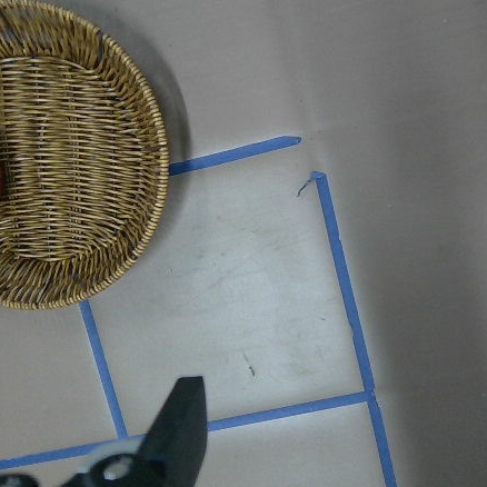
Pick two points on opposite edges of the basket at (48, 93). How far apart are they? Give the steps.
Real span ≈ 23.6 cm
Edge pixels: (59, 8), (59, 306)
Span in the image = 306 - 8 = 298 px
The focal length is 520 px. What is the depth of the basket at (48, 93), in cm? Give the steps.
Depth = focal length * real span / span in the image = 520 * 23.6 / 298 = 41.2 cm
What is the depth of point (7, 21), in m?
0.407
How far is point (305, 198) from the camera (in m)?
0.439
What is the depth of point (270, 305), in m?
0.455
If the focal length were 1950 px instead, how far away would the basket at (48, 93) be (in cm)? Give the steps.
Depth = focal length * real span / span in the image = 1950 * 23.6 / 298 = 154.4 cm
